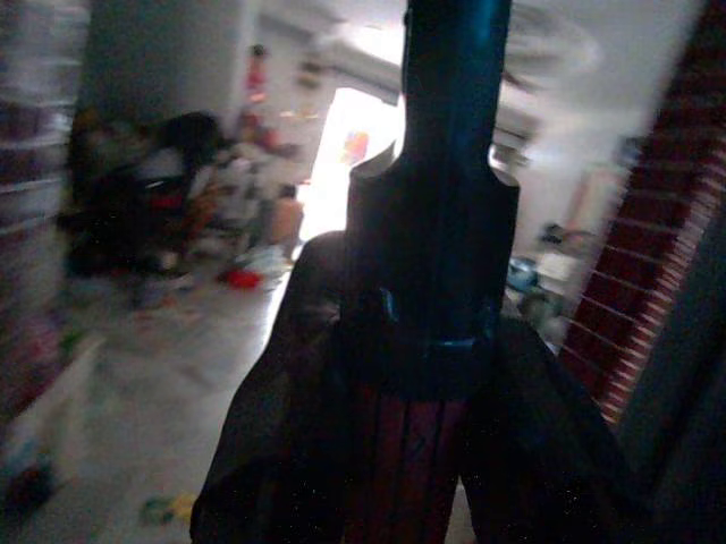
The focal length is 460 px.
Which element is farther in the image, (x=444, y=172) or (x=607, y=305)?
(x=607, y=305)

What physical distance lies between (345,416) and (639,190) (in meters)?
0.875

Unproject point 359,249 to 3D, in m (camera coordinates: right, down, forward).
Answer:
(-0.001, -0.003, 0.064)

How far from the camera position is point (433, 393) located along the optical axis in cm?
6.7

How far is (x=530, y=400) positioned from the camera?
6.4 cm

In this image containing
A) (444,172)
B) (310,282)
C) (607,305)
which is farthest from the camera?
(607,305)

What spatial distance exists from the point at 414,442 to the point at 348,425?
0.037 ft

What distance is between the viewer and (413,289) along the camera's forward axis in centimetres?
6.2

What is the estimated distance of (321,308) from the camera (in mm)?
76

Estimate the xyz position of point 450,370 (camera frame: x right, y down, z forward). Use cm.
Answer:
(1.2, 1.4, 6.6)

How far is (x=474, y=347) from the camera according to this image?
6.5 cm

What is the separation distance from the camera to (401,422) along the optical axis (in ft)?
0.224

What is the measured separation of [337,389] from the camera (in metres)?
0.066

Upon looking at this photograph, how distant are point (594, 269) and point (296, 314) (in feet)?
2.894

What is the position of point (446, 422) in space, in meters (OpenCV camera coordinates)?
(0.012, 0.023, 0.069)

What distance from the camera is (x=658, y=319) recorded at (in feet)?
2.389

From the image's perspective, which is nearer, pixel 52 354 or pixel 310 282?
pixel 310 282

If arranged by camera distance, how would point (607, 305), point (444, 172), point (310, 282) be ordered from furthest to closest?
point (607, 305) → point (310, 282) → point (444, 172)

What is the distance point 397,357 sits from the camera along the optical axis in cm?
6.6

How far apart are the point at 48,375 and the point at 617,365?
1.035m

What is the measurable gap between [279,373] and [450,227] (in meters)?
0.032

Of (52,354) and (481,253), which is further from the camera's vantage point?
(52,354)

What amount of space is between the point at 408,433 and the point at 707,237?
81.7 centimetres
